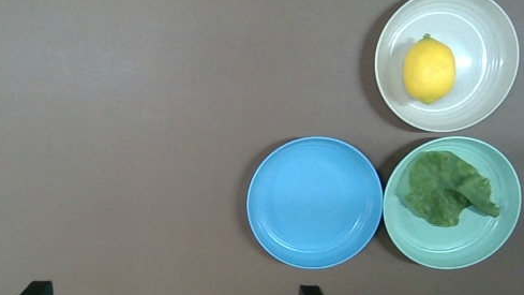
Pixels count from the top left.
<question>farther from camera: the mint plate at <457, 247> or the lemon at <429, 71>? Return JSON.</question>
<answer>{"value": "mint plate"}</answer>
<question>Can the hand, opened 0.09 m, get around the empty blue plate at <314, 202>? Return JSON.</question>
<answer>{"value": false}</answer>
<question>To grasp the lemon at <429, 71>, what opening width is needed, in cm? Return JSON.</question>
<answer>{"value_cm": 6.9}</answer>
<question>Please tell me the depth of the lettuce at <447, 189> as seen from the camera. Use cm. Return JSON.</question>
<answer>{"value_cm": 61.0}</answer>
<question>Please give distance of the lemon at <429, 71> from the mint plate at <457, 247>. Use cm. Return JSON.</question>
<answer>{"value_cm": 27.7}</answer>
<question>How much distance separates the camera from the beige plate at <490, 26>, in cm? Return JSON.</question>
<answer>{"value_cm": 57.1}</answer>
